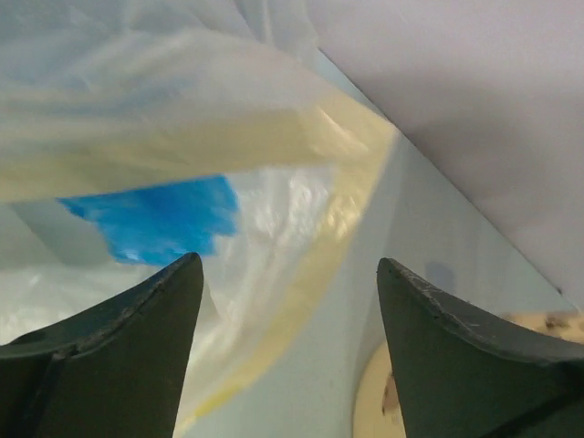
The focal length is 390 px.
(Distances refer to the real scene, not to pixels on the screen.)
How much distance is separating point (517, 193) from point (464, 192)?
0.068 meters

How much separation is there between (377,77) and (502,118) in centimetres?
15.0

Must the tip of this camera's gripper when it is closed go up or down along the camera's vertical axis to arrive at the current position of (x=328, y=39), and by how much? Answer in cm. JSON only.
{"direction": "up", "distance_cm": 21.6}

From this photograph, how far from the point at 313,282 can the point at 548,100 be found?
1.105 ft

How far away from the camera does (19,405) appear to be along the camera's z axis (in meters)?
0.054

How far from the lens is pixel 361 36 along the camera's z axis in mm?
417

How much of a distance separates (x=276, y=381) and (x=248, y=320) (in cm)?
10.1

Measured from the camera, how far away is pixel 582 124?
41.8 cm

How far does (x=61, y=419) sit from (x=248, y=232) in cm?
19.7

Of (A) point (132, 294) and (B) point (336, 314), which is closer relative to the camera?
(A) point (132, 294)

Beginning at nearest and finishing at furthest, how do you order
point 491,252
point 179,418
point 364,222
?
1. point 179,418
2. point 364,222
3. point 491,252

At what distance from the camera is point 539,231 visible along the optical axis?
1.899 feet

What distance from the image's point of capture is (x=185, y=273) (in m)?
0.128

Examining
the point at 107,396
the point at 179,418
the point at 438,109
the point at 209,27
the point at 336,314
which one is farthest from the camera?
the point at 438,109

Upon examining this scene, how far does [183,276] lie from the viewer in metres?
0.127

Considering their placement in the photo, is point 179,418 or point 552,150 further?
point 552,150

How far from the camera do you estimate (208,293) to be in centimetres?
24.3

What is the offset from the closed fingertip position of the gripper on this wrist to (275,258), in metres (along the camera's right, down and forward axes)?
(-0.010, 0.008, 0.114)

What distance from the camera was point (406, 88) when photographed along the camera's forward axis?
1.482 feet

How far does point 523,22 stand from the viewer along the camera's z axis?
1.164 feet

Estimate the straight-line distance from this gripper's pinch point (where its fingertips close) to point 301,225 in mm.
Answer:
118

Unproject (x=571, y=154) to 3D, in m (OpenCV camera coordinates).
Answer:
(0.327, -0.075, 0.454)

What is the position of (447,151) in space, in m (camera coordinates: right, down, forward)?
(0.202, -0.087, 0.510)

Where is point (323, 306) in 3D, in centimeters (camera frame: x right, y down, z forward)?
(2.9, 8.2, 36.8)

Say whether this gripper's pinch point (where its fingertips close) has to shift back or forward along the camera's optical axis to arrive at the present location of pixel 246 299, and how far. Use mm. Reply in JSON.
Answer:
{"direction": "forward", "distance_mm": 104}

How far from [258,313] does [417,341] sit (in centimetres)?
16.7
